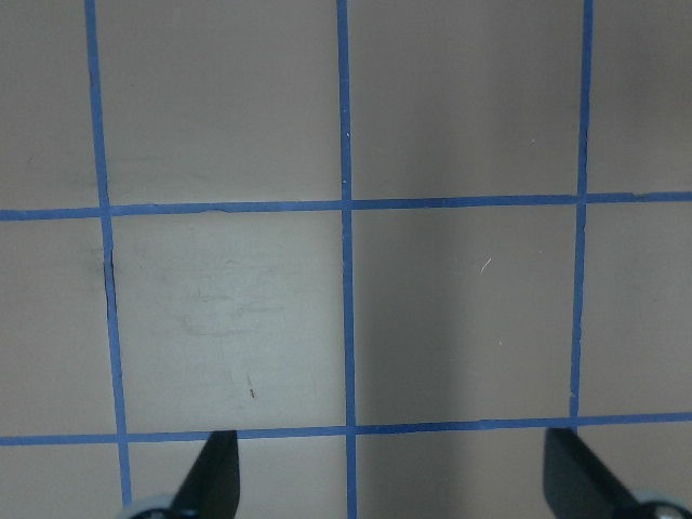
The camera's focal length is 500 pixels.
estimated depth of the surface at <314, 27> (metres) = 0.485
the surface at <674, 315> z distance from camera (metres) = 0.529
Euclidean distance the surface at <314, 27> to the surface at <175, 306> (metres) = 0.310
